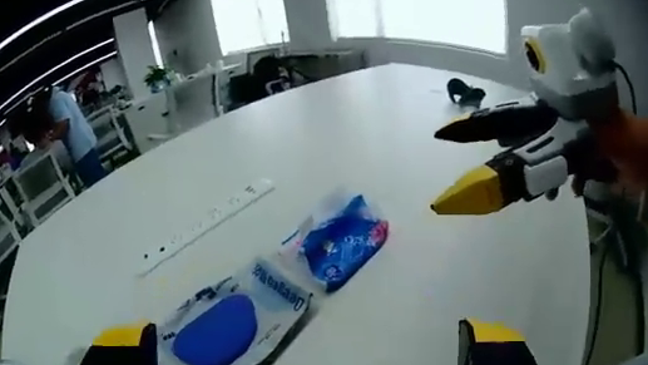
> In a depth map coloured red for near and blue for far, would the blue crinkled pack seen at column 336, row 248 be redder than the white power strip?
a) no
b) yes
b
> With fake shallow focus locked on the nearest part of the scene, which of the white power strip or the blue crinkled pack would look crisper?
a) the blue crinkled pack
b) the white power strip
a
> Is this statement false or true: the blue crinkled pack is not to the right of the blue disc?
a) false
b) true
a
